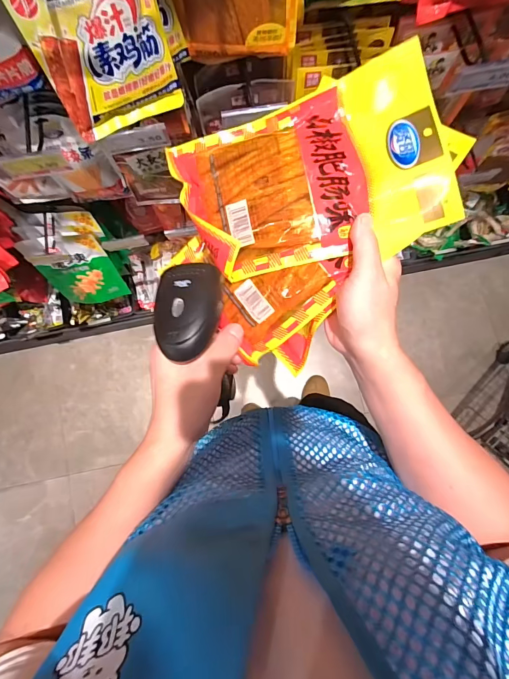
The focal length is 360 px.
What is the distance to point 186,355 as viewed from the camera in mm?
317

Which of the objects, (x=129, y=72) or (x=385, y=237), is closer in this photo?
(x=385, y=237)

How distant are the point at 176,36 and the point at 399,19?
1.266ft

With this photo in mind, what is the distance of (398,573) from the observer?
19.3 cm

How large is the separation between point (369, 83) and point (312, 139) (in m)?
0.071

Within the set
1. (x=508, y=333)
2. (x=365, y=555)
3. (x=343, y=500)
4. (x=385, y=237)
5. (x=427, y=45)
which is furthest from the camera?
(x=508, y=333)

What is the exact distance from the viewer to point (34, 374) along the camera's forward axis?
150.1 centimetres

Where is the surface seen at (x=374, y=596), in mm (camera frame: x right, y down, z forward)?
(62, 133, 187)

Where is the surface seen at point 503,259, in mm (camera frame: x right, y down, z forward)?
(1030, -331, 1491)

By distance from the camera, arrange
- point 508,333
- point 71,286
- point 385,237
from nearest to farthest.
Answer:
point 385,237 < point 71,286 < point 508,333

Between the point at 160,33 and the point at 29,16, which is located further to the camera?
the point at 160,33

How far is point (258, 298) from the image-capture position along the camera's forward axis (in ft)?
1.167

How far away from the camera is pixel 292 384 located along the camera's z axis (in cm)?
147.6

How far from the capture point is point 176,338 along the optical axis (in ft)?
1.031

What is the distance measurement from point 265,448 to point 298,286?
0.541 ft

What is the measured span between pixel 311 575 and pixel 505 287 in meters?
1.684

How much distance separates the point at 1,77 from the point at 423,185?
576 mm

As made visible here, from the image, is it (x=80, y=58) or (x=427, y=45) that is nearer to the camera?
(x=80, y=58)

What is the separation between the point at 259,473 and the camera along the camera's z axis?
13.04 inches

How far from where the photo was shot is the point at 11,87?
0.516 metres

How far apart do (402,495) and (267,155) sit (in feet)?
1.055

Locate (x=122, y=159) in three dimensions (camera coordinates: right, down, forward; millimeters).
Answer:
(-254, -348, 695)

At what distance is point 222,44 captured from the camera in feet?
1.695
